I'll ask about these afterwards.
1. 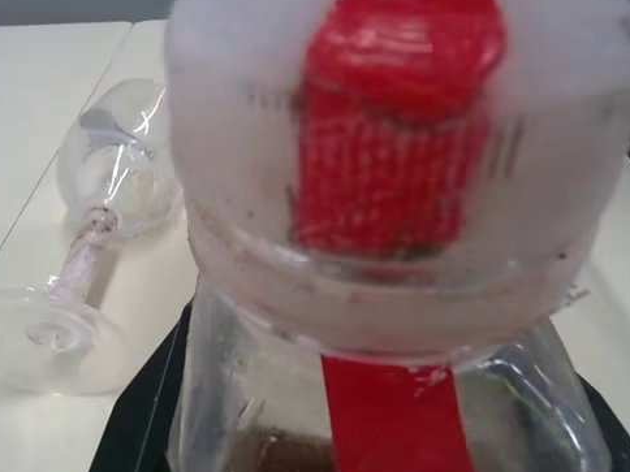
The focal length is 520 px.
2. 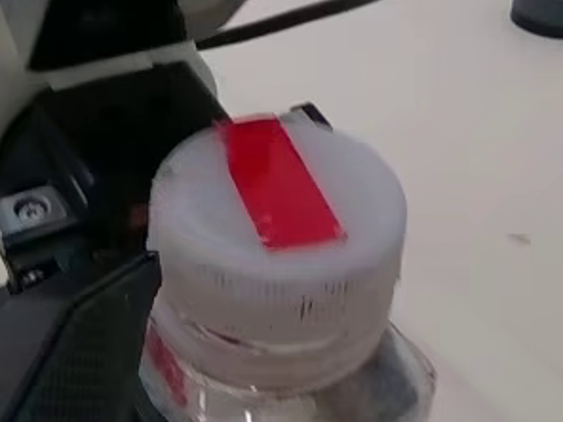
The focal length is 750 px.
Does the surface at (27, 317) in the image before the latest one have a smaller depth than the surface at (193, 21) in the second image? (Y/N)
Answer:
N
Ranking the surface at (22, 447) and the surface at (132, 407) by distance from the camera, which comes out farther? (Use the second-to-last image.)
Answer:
surface at (22, 447)
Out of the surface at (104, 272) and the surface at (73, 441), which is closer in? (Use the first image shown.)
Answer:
surface at (73, 441)
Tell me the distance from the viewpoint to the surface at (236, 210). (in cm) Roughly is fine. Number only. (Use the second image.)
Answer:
11
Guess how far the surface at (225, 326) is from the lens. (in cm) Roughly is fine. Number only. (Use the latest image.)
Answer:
11
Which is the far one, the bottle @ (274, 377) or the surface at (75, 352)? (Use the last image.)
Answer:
bottle @ (274, 377)
